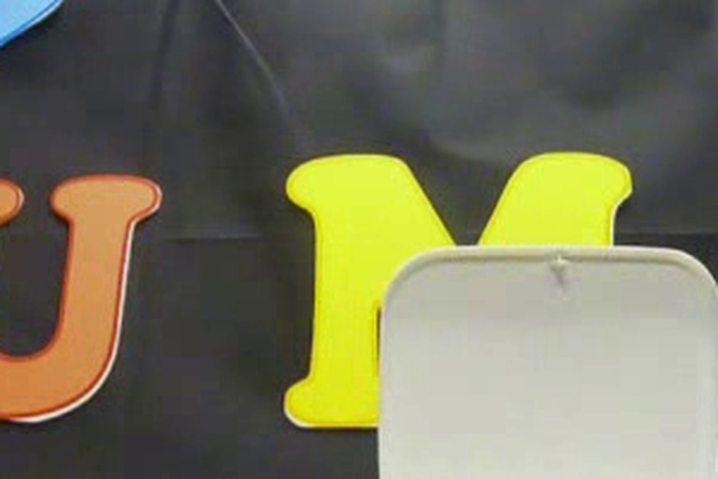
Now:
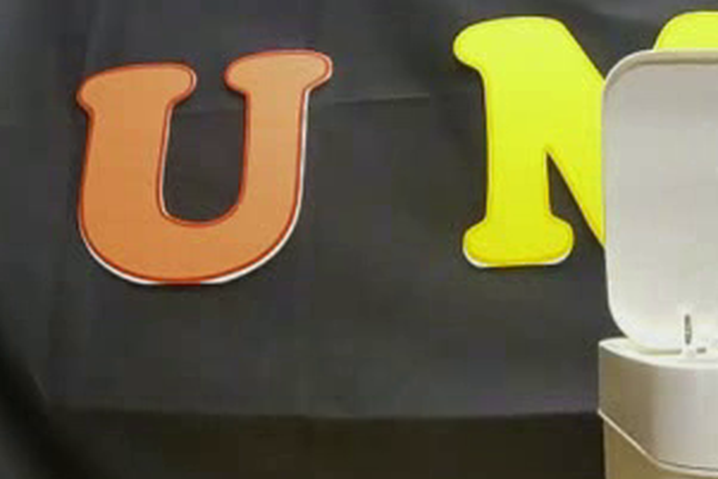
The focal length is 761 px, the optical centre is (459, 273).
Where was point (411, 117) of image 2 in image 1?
[237, 260]
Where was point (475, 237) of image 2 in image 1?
[296, 394]
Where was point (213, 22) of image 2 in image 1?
[46, 136]
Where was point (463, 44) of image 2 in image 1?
[297, 181]
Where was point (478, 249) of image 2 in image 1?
[298, 407]
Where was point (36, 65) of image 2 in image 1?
out of view
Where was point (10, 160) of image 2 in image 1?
out of view
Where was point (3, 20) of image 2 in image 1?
out of view
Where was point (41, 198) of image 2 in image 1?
out of view
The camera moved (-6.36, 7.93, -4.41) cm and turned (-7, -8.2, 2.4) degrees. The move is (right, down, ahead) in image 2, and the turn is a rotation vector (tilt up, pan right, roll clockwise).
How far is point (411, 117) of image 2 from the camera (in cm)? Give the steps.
Same point in image 1: (237, 260)
Lens distortion: too large to triangulate
Depth ≈ 73.5 cm
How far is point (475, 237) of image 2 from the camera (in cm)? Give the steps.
Same point in image 1: (296, 394)
Lens distortion: too large to triangulate
Depth ≈ 71.2 cm
